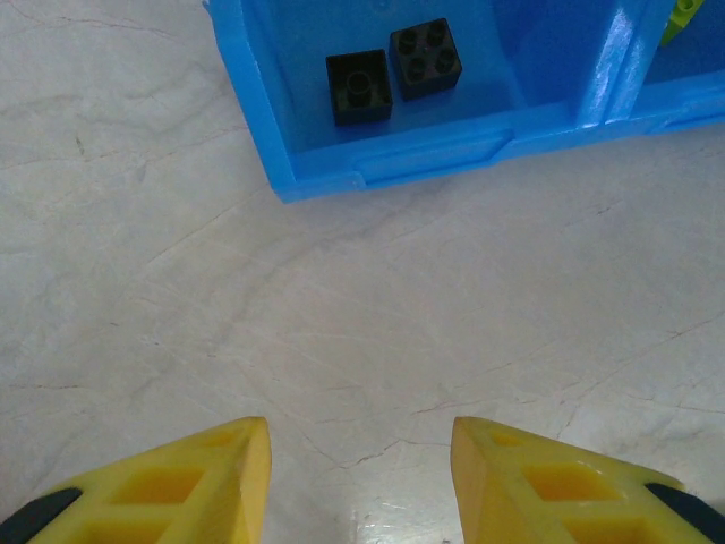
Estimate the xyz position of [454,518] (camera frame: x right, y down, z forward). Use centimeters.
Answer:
(5.4, 13.4, 24.1)

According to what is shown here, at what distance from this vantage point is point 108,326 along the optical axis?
25.3 centimetres

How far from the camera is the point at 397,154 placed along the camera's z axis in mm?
202

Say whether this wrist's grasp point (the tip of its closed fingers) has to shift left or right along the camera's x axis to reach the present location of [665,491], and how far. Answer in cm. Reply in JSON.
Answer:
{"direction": "right", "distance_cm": 4.2}

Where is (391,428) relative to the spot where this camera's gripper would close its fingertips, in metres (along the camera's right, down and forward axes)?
(0.019, 0.051, 0.153)

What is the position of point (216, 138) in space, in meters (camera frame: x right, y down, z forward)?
(-0.082, -0.079, 0.260)

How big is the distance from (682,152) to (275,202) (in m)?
0.236

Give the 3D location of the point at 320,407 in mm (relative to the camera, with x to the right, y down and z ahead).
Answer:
(-20, 74, 247)

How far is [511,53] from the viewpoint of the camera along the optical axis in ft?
0.816

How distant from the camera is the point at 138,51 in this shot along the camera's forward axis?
0.265 meters

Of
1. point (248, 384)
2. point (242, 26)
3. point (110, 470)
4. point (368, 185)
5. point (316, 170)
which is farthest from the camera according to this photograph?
point (248, 384)

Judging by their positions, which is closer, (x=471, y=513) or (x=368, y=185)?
(x=471, y=513)

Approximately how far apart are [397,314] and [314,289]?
4.9 centimetres

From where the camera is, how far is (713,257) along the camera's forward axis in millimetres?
249

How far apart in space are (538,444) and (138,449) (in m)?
0.240

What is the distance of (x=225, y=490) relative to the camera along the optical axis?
65 millimetres

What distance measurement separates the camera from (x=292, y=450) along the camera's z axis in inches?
9.66

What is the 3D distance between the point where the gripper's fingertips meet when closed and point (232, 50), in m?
0.132

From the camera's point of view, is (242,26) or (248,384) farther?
(248,384)

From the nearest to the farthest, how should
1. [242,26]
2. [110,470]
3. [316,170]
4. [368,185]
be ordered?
1. [110,470]
2. [242,26]
3. [316,170]
4. [368,185]

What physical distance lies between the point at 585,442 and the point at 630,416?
0.095 ft

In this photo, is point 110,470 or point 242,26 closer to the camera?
point 110,470

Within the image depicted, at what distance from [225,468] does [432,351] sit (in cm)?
19.1

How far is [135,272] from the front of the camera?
25.5 centimetres

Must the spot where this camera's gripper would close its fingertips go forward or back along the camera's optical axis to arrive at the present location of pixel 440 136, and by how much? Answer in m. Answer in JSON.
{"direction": "forward", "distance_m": 0.108}

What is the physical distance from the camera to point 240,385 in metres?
0.249

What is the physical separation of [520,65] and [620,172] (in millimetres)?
85
